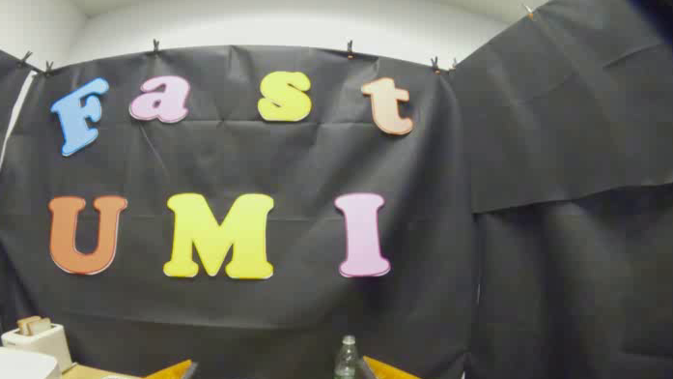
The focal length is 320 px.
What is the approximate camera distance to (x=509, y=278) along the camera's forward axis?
0.870 metres

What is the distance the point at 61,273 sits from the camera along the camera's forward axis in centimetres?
66.4

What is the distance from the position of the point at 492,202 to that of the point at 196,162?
3.407 ft

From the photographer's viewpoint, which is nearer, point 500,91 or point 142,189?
point 142,189

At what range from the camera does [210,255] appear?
2.866 feet

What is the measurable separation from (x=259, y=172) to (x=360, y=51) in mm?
832

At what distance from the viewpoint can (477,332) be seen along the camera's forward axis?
932mm

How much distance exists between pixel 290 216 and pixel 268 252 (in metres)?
0.150

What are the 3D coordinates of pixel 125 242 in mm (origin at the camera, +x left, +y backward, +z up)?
(669, -803, -169)

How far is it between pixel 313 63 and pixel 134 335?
4.393 ft

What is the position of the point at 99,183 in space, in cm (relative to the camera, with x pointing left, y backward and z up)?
(78.6, -82.5, 6.3)

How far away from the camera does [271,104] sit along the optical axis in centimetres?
109.1

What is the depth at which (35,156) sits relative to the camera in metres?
0.704

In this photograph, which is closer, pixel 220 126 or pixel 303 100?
pixel 220 126

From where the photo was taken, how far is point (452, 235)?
105.6 centimetres

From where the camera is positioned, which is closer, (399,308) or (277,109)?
(399,308)

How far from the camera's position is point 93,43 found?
100.6 cm
